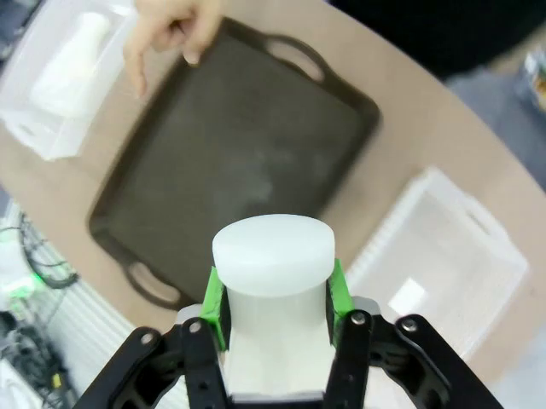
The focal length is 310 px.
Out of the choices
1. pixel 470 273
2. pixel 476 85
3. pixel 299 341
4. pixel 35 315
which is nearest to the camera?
pixel 299 341

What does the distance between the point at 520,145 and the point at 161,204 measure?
62.64 inches

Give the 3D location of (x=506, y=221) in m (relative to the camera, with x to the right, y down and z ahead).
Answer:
(0.366, 0.014, 0.392)

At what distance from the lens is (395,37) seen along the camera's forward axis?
16.66 inches

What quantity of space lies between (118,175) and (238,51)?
0.253m

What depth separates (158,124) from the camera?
1.375 ft

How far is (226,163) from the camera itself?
41.7cm

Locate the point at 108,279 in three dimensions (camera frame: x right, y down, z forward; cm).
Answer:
(-27.3, 11.0, 45.3)

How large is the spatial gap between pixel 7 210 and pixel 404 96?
963 millimetres

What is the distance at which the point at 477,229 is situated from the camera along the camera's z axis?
365 millimetres

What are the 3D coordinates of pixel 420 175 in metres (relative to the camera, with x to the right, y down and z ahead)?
(0.205, -0.052, 0.400)

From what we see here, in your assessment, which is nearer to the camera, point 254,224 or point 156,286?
point 254,224

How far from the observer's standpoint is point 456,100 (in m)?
0.385

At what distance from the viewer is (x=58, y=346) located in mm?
640

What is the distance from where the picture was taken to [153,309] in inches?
17.73

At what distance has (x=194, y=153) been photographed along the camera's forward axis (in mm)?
420

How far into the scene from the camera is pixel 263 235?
0.133 metres

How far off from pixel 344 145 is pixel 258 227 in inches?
11.71

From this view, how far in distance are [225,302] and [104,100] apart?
17.76 inches

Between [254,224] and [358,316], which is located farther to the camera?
[254,224]

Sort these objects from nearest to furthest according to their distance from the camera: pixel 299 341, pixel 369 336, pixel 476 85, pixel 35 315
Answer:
1. pixel 369 336
2. pixel 299 341
3. pixel 35 315
4. pixel 476 85

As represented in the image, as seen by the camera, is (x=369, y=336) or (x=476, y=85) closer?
(x=369, y=336)

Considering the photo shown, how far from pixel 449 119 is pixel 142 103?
0.458 meters
